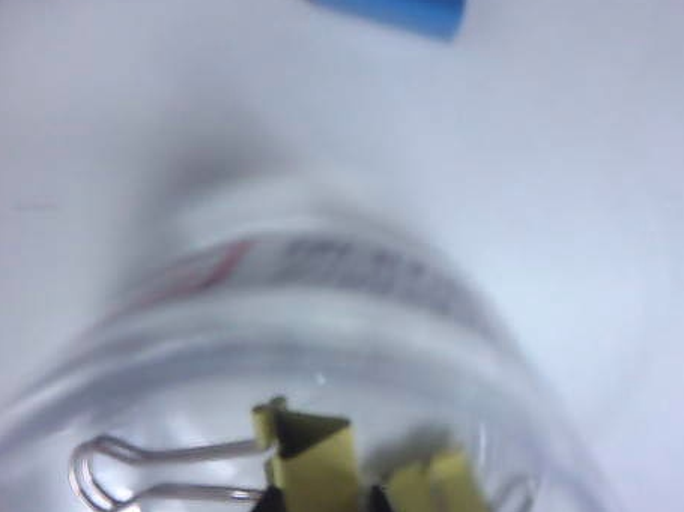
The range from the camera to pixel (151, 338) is 0.130 m.
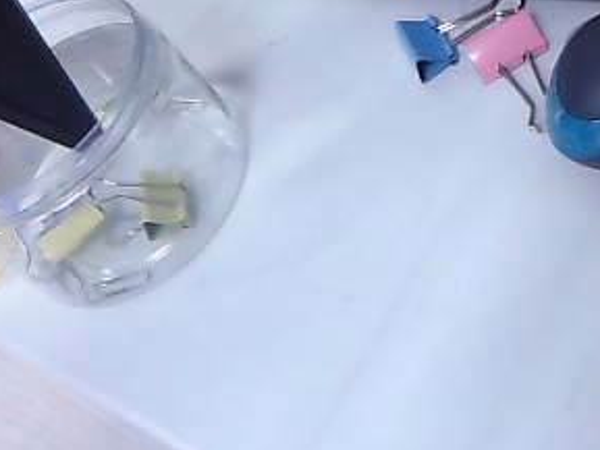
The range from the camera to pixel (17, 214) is 0.316 m.
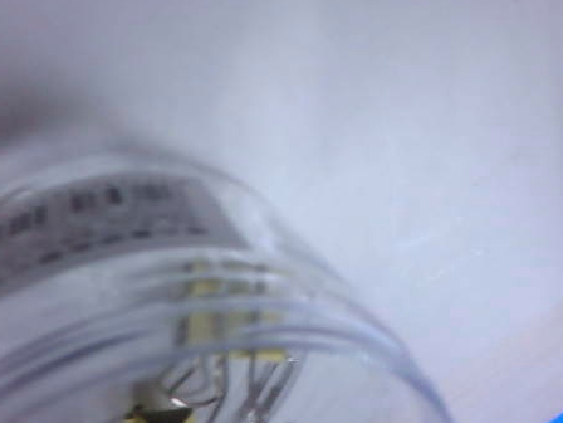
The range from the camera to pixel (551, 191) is 0.174 m.
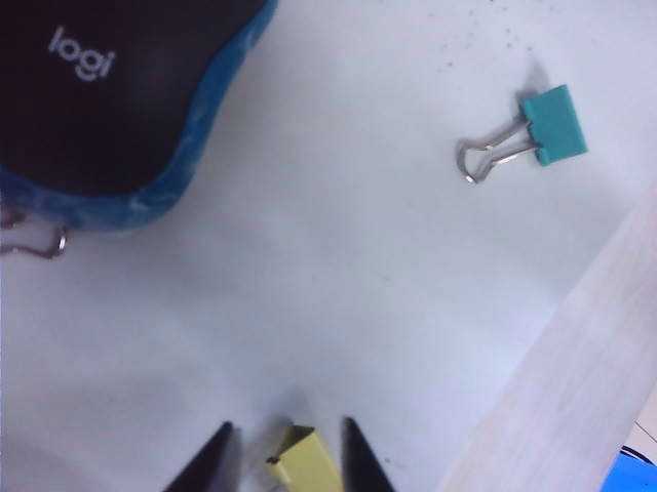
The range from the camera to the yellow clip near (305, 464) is 0.137 m.
